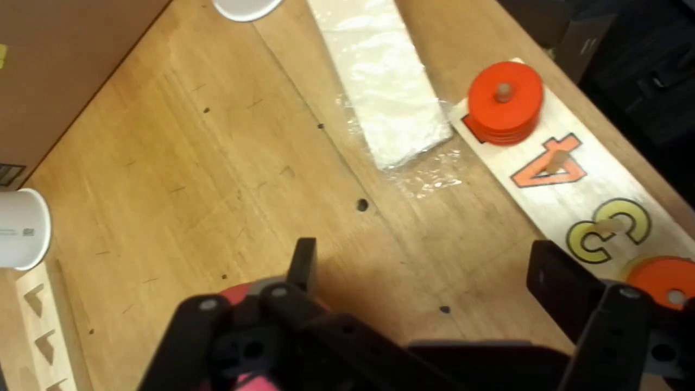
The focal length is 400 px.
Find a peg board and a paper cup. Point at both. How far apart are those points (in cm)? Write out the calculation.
Peg board: pixel (570, 197), depth ~ 22.4 cm
Paper cup: pixel (21, 226), depth ~ 41.0 cm
Gap in the image plane ~ 46.2 cm
Depth gap = 41.0 - 22.4 = 18.6 cm
Distance = sqrt(gap in the image plane**2 + depth gap**2) = sqrt(46.2**2 + 18.6**2) = 49.8 cm
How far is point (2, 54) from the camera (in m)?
0.320
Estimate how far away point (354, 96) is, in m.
0.270
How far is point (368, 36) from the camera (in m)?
0.266
